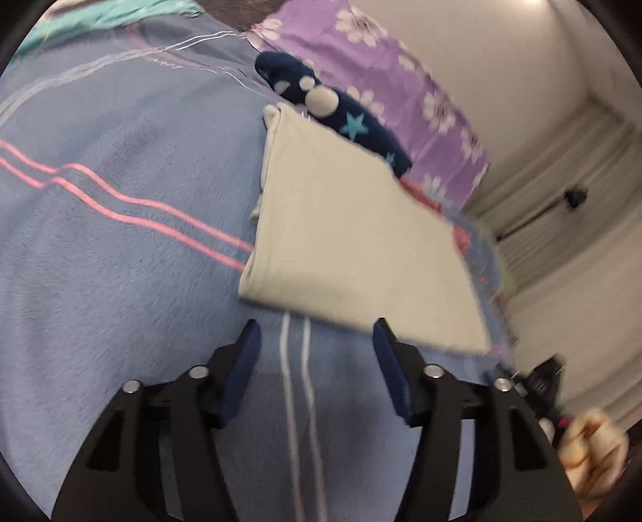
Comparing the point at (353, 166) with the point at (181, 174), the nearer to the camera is the point at (181, 174).
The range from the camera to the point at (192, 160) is 5.5 inches.
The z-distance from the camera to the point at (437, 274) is 12.5 inches.
